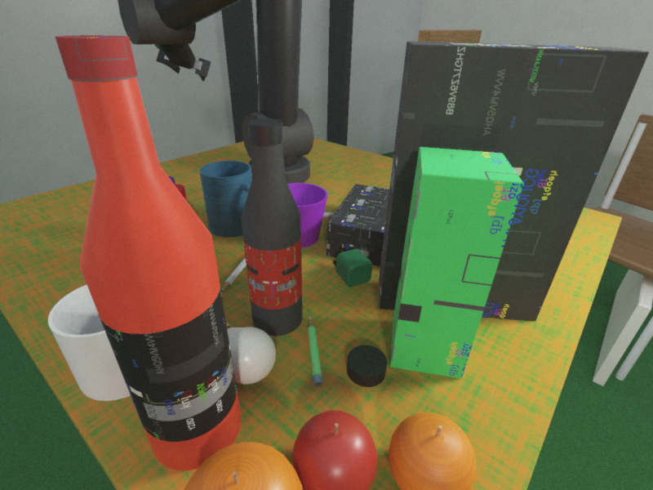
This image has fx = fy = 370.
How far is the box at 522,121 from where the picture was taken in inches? It's about 13 in away.
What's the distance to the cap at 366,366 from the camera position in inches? Around 15 in.
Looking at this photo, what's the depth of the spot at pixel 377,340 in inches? Somewhere near 17 in.
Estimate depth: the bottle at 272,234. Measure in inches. It's about 14 in away.
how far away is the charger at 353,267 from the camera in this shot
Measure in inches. Approximately 19 in.
